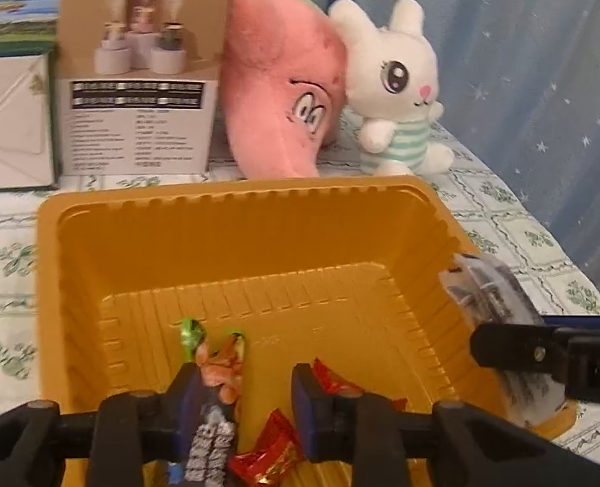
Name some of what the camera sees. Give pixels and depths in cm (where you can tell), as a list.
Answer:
- pink plush [287,86]: 39.7 cm
- red-wrapped candy [267,457]: 21.3 cm
- orange tray [237,195]: 28.1 cm
- white rabbit plush [393,74]: 38.7 cm
- green-and-orange candy [214,366]
- small product box [144,68]: 33.2 cm

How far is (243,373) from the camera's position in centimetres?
26.4

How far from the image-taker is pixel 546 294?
40.7 cm

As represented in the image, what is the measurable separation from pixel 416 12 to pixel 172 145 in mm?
283

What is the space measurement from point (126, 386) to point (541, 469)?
0.739 ft

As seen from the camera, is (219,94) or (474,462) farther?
(219,94)

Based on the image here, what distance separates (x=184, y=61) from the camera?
1.118ft

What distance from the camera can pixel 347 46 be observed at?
395 millimetres

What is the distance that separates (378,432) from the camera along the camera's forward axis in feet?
0.275

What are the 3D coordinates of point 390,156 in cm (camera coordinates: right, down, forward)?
(8.7, -8.2, 43.2)

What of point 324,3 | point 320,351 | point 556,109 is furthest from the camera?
point 556,109

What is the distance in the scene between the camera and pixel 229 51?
381 mm

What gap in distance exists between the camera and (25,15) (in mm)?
329

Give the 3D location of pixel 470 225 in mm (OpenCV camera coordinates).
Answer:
(177, -20, 459)

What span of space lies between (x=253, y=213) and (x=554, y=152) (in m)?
0.719

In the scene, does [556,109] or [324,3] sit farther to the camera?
[556,109]

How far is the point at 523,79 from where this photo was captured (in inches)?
27.35

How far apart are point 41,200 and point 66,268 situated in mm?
154
